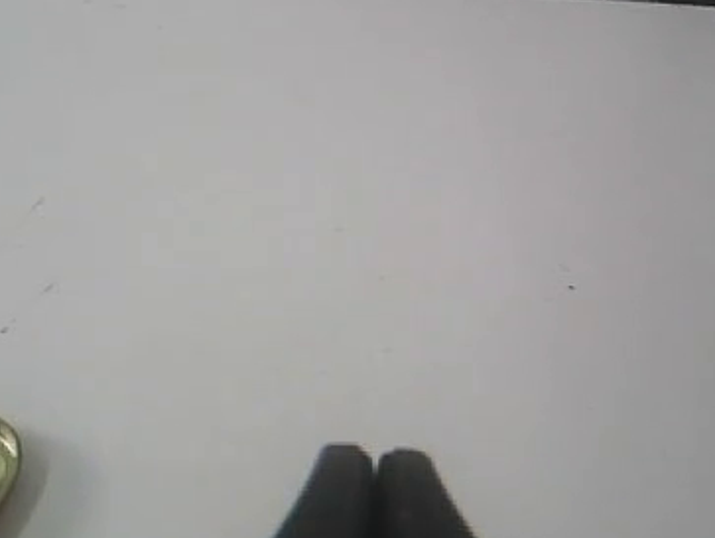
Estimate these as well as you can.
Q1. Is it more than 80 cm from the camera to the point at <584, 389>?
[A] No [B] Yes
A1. A

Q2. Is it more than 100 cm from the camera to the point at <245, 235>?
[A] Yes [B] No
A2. B

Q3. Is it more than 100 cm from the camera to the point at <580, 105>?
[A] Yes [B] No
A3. B

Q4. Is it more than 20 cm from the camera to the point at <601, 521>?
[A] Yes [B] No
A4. A

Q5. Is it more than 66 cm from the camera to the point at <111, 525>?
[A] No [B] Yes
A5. A

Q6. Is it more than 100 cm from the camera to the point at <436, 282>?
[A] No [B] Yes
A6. A

